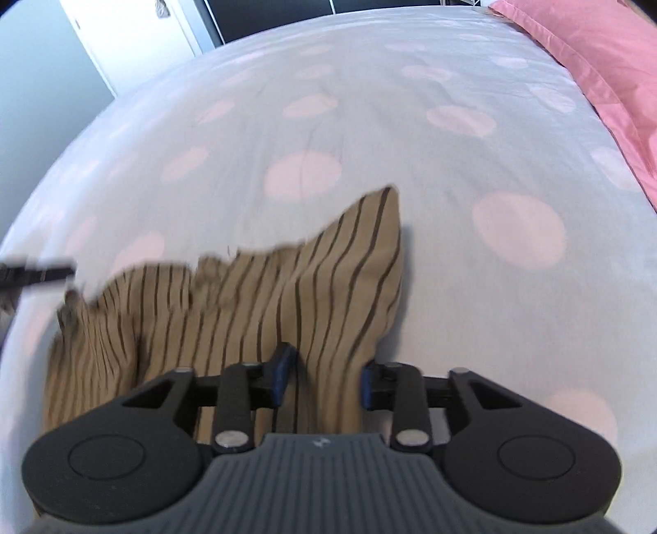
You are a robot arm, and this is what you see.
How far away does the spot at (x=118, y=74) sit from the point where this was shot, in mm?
Maybe 1546 millimeters.
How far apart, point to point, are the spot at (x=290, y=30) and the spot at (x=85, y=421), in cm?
The distance is about 102.3 centimeters.
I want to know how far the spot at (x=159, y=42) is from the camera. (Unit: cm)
That's 140.2 centimeters.
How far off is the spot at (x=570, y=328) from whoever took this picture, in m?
0.134 meters, roughly.
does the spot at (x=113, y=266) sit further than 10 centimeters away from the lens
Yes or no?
yes
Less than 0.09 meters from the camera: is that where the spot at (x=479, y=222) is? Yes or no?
no
